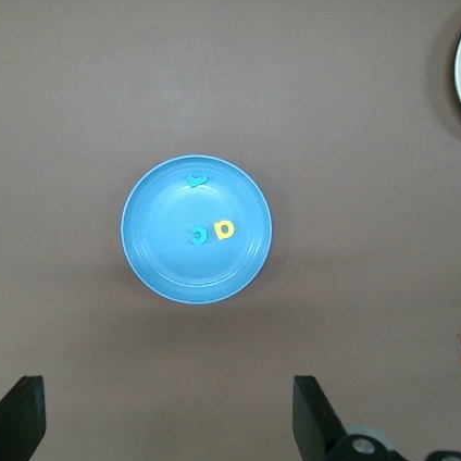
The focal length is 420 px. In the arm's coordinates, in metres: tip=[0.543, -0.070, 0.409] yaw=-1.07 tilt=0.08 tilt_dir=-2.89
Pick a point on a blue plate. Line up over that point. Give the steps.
Blue plate: at (197, 214)
Going straight down, the gripper lands at: (195, 222)
Offset right in the image ≈ 0.002 m
Offset up in the image ≈ 0.010 m
Image right, in the arm's axes = (cos(yaw), sin(yaw)) = (cos(-1.07), sin(-1.07)) = (0.480, -0.877)
Image up, in the arm's axes = (-sin(yaw), cos(yaw)) = (0.877, 0.480)
Move = offset right · image right + offset up · image up = 0.002 · (0.480, -0.877) + 0.010 · (0.877, 0.480) = (0.010, 0.003) m
Goal = tip + move = (0.543, -0.070) + (0.010, 0.003) = (0.553, -0.067) m
Distance to move = √(0.010² + 0.003²) = 0.010 m
Lined up already (within 0.02 m)? 0.010 < 0.02, so yes
